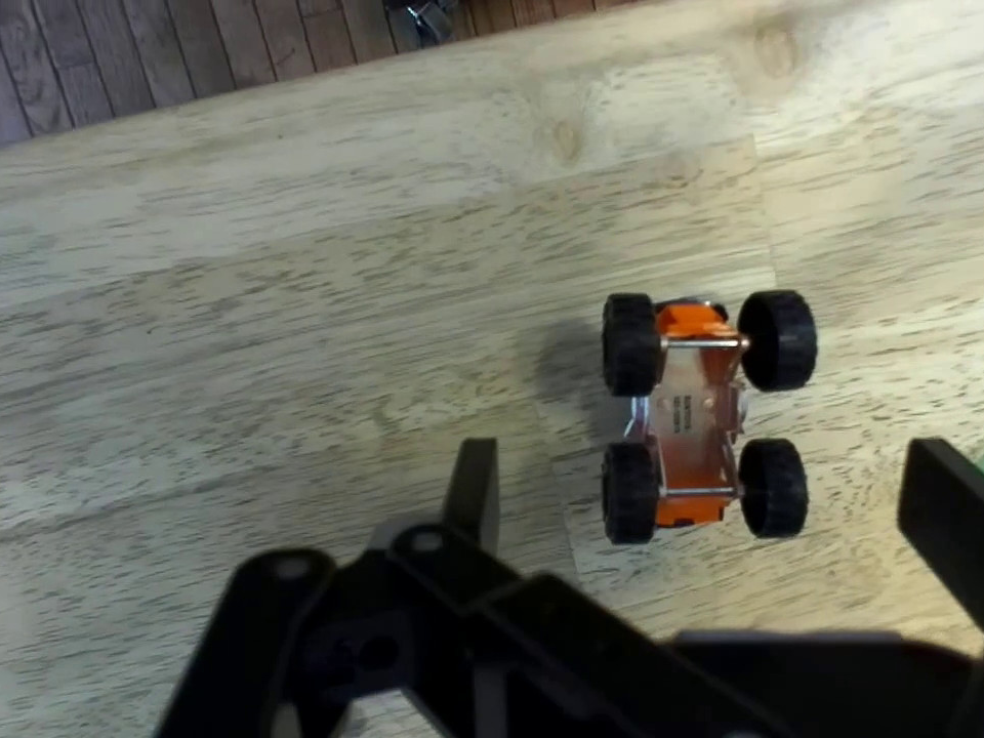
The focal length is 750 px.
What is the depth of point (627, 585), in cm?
24.7
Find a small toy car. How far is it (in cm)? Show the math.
Location: (677, 352)
Opposite edges: (709, 301), (709, 522)
Span in pixels = 522 - 301 = 221 px
Physical span: about 6.2 cm
Depth = focal length * physical span / span in pixels = 750 * 6.2 / 221 = 21.0 cm
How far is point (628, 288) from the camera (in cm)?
23.0
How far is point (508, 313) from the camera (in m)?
0.229
